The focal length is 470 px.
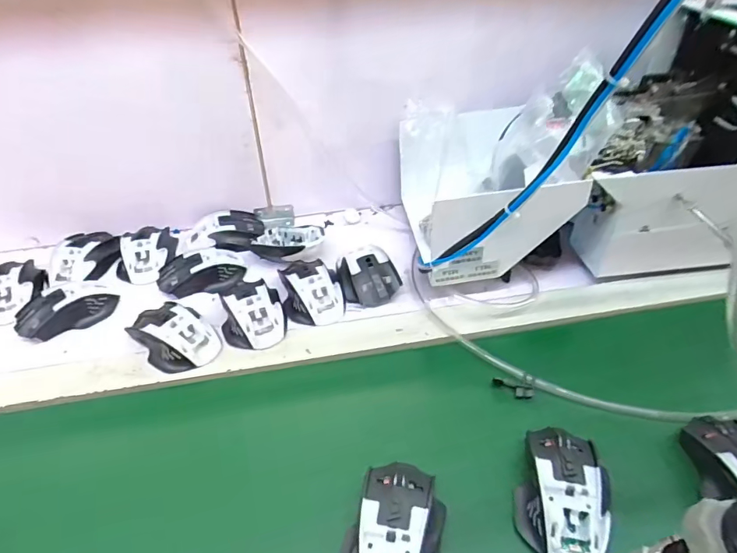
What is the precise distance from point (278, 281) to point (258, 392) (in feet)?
0.56

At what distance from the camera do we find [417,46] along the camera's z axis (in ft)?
1.98

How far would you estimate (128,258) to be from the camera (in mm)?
634

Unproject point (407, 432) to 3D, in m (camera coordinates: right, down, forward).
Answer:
(0.050, 0.202, 0.606)

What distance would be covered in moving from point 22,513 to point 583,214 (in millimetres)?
770

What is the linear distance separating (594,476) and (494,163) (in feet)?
1.38

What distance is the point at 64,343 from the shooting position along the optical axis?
1.833 feet

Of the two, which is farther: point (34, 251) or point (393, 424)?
point (34, 251)

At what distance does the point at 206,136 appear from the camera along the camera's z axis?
0.64m

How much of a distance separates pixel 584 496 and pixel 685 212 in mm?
337

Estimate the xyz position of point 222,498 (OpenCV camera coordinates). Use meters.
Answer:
(-0.197, 0.300, 0.632)

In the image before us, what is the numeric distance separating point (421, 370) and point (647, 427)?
25.2 centimetres

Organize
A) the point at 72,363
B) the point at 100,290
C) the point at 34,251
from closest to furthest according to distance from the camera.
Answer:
the point at 72,363
the point at 100,290
the point at 34,251

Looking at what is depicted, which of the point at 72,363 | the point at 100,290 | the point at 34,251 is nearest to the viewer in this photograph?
the point at 72,363

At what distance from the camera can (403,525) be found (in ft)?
1.18

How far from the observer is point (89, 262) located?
0.63 m

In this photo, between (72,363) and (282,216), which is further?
(282,216)

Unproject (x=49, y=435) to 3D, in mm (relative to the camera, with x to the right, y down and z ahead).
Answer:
(-390, 195, 572)

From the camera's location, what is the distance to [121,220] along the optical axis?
2.313 feet

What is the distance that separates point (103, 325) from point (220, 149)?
0.906 feet

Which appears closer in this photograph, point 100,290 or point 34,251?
point 100,290

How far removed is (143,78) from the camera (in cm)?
60.3

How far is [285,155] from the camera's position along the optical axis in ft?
2.20
